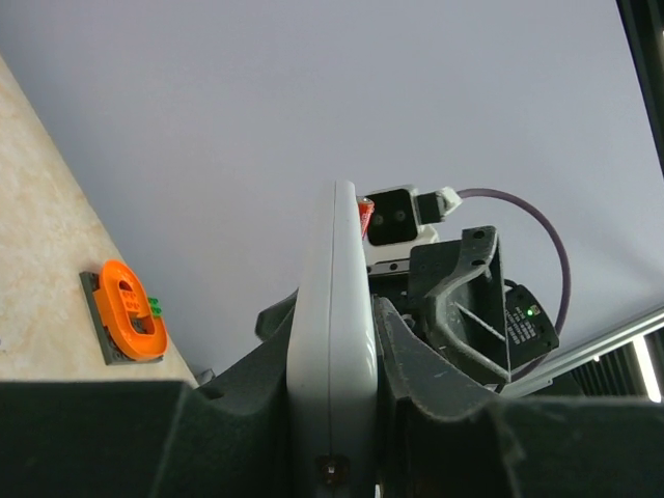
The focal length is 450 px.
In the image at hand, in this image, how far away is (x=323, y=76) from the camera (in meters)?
0.748

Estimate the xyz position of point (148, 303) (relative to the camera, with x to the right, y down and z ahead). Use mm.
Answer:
(-275, 82, 680)

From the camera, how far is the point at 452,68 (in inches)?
30.01

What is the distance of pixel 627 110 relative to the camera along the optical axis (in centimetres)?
80.4

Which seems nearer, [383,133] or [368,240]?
[368,240]

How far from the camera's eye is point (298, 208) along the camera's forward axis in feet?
2.606

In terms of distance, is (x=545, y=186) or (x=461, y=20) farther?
(x=545, y=186)

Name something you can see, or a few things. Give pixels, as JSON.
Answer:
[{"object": "orange ring", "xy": [125, 311]}]

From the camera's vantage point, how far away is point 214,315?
2.712ft

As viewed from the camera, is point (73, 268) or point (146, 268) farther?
point (146, 268)

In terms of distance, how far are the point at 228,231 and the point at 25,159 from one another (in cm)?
31.1

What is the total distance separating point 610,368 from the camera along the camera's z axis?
3.404 metres

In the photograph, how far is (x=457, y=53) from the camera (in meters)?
0.757

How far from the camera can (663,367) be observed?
302.0 cm

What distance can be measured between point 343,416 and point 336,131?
28.64 inches

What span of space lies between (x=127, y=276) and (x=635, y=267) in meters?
0.934

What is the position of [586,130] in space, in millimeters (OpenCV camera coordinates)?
(469, -219, 806)

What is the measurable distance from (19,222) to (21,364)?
17.9 cm
